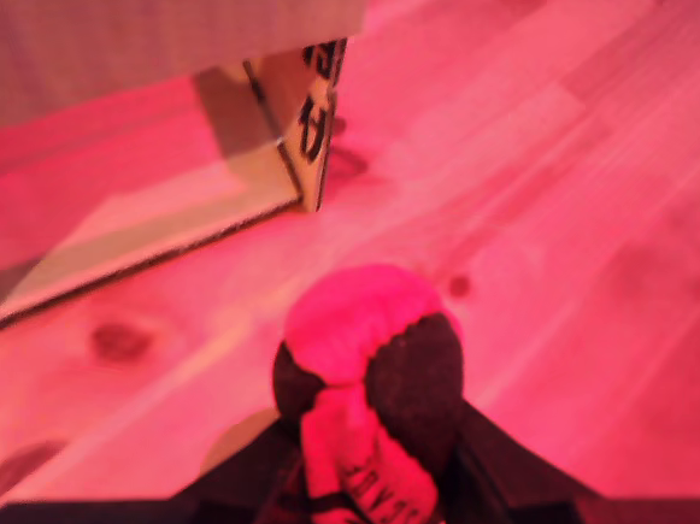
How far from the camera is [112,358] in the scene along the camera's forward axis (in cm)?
22.1

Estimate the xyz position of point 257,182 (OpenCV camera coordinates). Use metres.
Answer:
(-0.042, -0.036, 0.251)

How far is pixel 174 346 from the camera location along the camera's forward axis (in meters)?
0.227

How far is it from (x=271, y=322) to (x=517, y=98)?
19.8 centimetres

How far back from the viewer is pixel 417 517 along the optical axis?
89 mm

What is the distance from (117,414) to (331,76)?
0.498 ft

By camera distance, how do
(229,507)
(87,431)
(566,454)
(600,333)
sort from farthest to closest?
(600,333)
(566,454)
(87,431)
(229,507)

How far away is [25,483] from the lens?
197mm

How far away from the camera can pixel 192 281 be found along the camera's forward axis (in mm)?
241

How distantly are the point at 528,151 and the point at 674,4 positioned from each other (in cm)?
19.4

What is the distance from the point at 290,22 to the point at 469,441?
0.420 ft

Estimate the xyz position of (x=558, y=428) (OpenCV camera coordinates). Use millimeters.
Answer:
(91, 72, 234)

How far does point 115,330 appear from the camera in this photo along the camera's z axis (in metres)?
0.227

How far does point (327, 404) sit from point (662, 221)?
27.4cm

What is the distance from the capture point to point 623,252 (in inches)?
11.05

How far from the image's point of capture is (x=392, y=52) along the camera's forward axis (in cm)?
32.2

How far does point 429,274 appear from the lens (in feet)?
0.851

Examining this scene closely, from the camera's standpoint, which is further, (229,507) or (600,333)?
(600,333)

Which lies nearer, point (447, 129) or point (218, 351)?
point (218, 351)

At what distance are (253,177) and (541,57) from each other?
0.205 m

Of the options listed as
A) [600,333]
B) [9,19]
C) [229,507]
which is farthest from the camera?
[600,333]

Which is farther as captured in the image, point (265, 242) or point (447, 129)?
point (447, 129)

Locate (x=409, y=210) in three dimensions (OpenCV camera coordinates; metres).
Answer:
(0.030, -0.026, 0.274)
